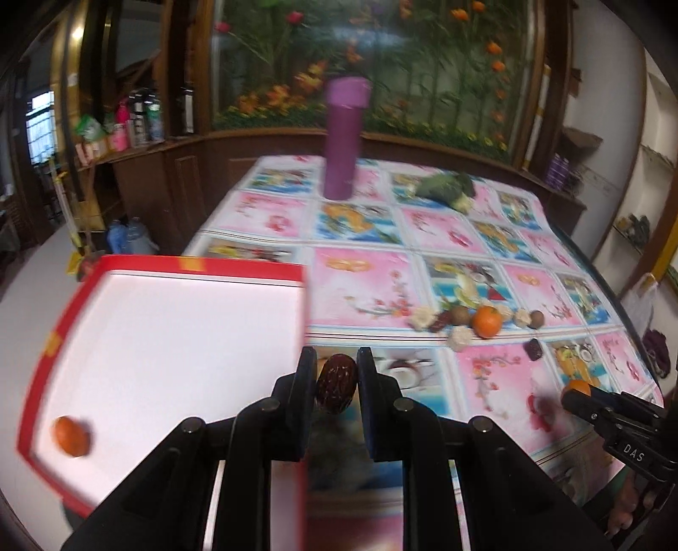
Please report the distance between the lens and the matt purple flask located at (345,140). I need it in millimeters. About 380 mm.
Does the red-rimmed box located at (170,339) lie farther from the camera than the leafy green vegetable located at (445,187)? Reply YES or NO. NO
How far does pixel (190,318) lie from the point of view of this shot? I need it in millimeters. Maybe 219 mm.
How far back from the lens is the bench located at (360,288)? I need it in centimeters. About 28.8 cm from the camera.
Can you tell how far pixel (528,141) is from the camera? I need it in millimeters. Roughly 1021 mm.
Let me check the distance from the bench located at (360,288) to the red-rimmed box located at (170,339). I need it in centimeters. Best guess: 20.3 cm.
